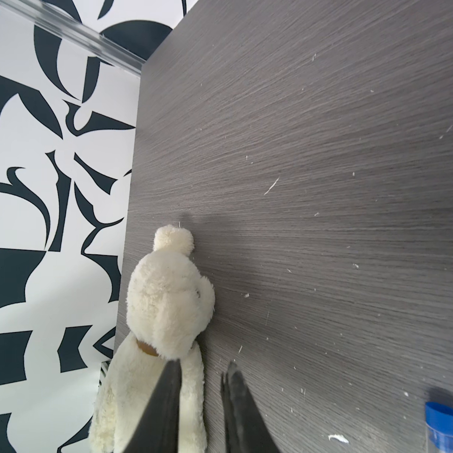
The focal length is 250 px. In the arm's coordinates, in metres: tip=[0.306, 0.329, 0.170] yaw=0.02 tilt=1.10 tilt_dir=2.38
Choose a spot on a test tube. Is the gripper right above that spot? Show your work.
Test tube: pixel (442, 417)
Going straight down, the gripper lands at: (384, 333)
Offset right in the image ~ 0.028 m
Offset up in the image ~ -0.039 m
Image right, in the arm's axes = (cos(yaw), sin(yaw)) = (cos(0.02), sin(0.02)) = (1.000, 0.020)
Image up, in the arm's axes = (-sin(yaw), cos(yaw)) = (-0.020, 1.000)
Move = offset right * image right + offset up * image up = 0.028 * (1.000, 0.020) + (-0.039) * (-0.020, 1.000) = (0.029, -0.038) m
Goal = tip + move = (0.306, 0.329) + (0.029, -0.038) = (0.335, 0.291) m
Distance to move = sqrt(0.029**2 + (-0.038)**2) = 0.048 m
Lined up (within 0.02 m)? 0.048 >= 0.02, so no
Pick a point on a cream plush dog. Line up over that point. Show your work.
Cream plush dog: pixel (170, 295)
Going straight down, the gripper lands at: (384, 333)
Offset right in the image ~ -0.161 m
Offset up in the image ~ 0.022 m
Image right, in the arm's axes = (cos(yaw), sin(yaw)) = (cos(0.02), sin(0.02)) = (1.000, 0.020)
Image up, in the arm's axes = (-sin(yaw), cos(yaw)) = (-0.020, 1.000)
Move = offset right * image right + offset up * image up = -0.161 * (1.000, 0.020) + 0.022 * (-0.020, 1.000) = (-0.161, 0.019) m
Goal = tip + move = (0.306, 0.329) + (-0.161, 0.019) = (0.145, 0.348) m
Distance to move = sqrt((-0.161)**2 + 0.019**2) = 0.162 m
Lined up to begin with (within 0.02 m)? 0.162 >= 0.02, so no
